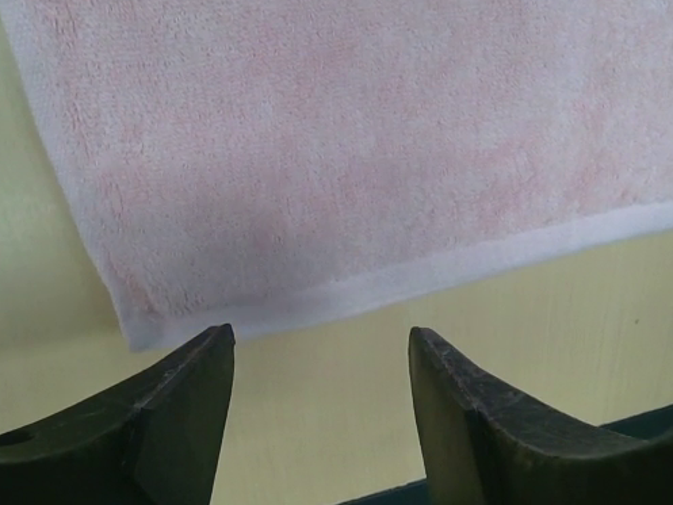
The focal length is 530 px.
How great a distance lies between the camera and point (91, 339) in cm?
17.6

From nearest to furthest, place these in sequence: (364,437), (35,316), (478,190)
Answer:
(35,316) < (478,190) < (364,437)

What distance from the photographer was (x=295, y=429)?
21.3 cm

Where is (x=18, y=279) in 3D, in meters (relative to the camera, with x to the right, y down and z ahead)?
(-0.098, 0.008, 0.162)

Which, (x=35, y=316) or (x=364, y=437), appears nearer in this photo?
(x=35, y=316)

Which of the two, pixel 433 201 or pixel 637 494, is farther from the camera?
pixel 433 201

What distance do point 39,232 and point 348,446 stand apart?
5.71 inches

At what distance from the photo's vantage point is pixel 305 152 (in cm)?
17.1

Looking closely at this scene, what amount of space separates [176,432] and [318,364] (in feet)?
0.36

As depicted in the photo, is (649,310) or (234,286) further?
(649,310)

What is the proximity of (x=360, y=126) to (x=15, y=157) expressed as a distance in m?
0.10

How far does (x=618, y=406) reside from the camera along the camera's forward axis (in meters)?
0.26

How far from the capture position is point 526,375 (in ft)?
0.78

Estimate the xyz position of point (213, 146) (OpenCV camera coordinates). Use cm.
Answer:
(-3.7, -3.2, 16.3)

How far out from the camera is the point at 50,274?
0.16 meters

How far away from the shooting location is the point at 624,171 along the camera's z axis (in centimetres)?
20.5

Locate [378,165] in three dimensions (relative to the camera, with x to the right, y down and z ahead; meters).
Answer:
(0.014, -0.029, 0.178)

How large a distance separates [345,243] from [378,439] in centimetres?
9.4

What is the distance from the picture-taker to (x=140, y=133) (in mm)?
156

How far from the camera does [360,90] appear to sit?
0.17 metres

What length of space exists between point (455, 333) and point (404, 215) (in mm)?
60

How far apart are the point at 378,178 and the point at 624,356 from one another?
0.534 ft

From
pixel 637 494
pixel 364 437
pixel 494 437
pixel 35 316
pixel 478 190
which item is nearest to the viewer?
pixel 637 494
